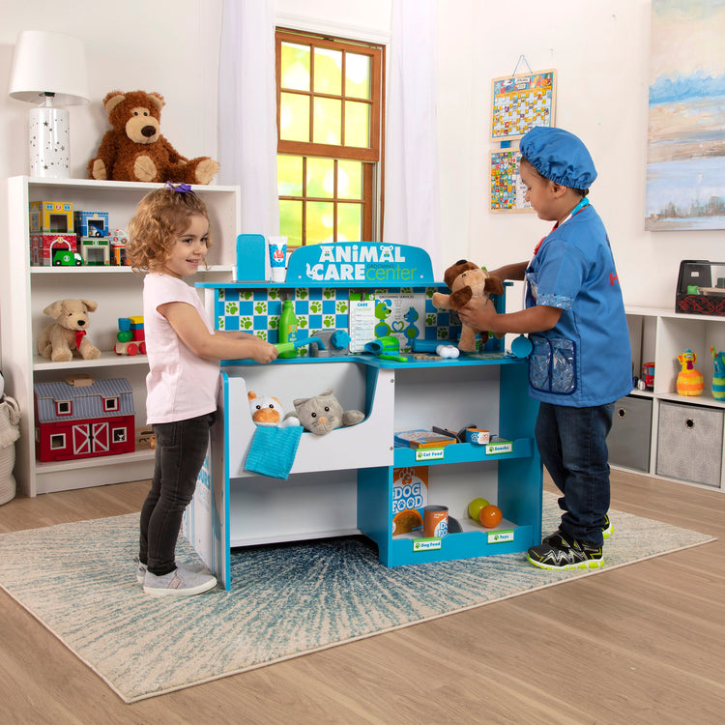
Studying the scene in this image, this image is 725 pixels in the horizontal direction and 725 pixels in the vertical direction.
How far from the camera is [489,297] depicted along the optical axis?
2.38 meters

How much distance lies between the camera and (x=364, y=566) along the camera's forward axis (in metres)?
2.25

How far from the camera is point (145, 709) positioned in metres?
1.52

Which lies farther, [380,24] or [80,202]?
[380,24]

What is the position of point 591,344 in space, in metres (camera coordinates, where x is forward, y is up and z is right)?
(2.14, 0.05, 0.58)

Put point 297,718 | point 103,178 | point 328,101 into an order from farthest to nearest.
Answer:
point 328,101, point 103,178, point 297,718

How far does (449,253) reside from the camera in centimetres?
454

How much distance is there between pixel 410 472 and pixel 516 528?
34cm

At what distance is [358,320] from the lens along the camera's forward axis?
7.80 ft

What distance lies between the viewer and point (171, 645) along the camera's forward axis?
177cm

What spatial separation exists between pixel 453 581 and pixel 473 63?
10.6 ft

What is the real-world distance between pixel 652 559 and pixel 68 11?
2.85 metres

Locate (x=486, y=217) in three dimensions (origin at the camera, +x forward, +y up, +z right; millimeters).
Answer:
(4477, 775, 662)

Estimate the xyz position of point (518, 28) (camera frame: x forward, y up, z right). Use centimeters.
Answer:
(427, 170, 79)

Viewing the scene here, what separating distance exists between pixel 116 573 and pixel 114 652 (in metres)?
0.49

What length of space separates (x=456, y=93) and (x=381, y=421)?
283cm

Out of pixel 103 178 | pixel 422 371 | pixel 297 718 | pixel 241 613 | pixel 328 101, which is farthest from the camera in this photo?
pixel 328 101

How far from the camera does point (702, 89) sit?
3375 millimetres

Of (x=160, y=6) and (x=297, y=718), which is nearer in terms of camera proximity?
(x=297, y=718)

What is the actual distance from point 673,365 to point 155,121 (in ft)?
7.37

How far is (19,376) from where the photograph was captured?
2998mm

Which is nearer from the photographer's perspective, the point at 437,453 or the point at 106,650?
the point at 106,650

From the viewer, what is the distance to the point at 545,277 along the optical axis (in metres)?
2.11
